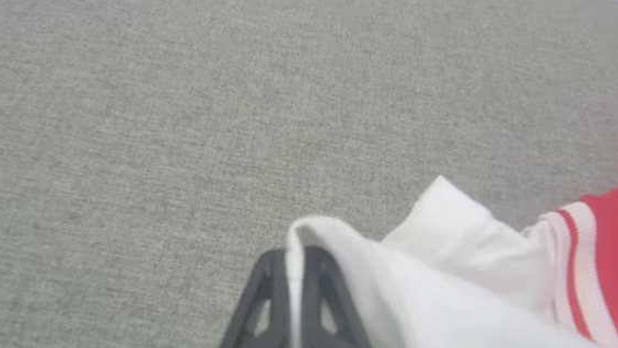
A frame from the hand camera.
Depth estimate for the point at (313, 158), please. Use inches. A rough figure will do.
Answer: 8 in.
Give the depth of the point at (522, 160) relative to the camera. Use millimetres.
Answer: That's 213 mm.
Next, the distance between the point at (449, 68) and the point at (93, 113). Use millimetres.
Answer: Estimated: 159 mm.
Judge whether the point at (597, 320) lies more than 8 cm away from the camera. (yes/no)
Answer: yes
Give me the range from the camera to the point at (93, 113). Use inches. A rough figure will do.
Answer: The point at (93, 113) sits about 8 in away.
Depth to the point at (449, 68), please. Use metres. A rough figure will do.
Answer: About 0.26 m from the camera.
